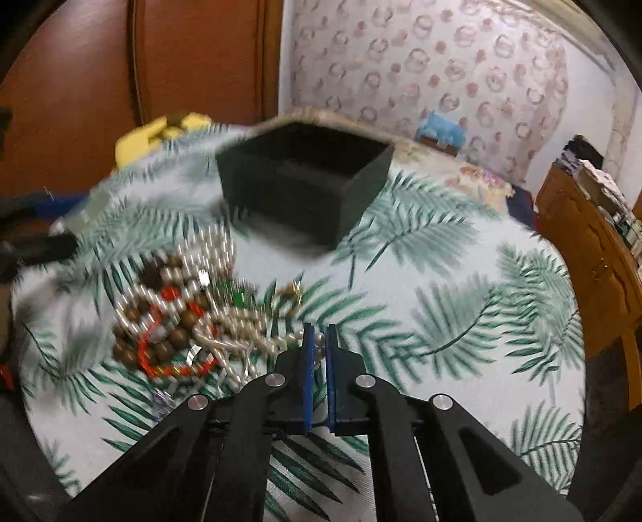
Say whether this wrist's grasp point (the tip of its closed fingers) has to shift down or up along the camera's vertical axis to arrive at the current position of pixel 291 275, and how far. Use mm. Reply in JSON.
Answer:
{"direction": "up", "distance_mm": 33}

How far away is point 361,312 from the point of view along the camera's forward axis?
0.162 meters

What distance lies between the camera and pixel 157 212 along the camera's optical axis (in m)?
0.219

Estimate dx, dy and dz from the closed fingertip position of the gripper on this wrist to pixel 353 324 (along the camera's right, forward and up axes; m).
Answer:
(0.021, 0.026, 0.002)

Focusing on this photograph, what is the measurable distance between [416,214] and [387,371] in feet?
0.547

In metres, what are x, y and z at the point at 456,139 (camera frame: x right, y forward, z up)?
(1.045, 1.481, 1.003)

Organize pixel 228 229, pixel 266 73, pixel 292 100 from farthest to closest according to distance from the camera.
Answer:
pixel 292 100, pixel 266 73, pixel 228 229

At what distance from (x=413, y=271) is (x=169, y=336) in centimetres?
18.1

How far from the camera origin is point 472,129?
4.668 ft

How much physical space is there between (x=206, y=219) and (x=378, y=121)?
2.053m

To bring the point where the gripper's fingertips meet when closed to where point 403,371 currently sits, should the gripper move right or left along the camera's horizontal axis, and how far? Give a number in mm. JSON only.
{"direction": "right", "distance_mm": 50}

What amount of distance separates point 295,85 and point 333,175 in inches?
87.51

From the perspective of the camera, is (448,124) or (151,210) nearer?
(151,210)

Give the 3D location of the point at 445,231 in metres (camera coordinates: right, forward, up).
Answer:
(0.126, 0.223, 0.040)

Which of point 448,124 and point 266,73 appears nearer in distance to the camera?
point 266,73

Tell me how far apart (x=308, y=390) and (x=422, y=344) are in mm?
101

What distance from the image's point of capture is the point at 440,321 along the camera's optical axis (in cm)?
15.9

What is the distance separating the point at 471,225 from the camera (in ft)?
0.769

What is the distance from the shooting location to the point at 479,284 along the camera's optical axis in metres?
0.182

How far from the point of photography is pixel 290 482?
0.301ft

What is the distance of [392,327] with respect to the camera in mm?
155

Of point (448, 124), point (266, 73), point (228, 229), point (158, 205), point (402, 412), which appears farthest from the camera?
point (448, 124)

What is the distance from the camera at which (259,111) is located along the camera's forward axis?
117.3cm

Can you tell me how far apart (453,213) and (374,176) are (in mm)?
112

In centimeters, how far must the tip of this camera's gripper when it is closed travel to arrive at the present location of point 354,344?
2.8

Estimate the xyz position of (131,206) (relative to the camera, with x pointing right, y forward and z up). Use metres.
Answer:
(-0.226, 0.227, 0.078)

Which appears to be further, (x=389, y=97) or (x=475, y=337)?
(x=389, y=97)
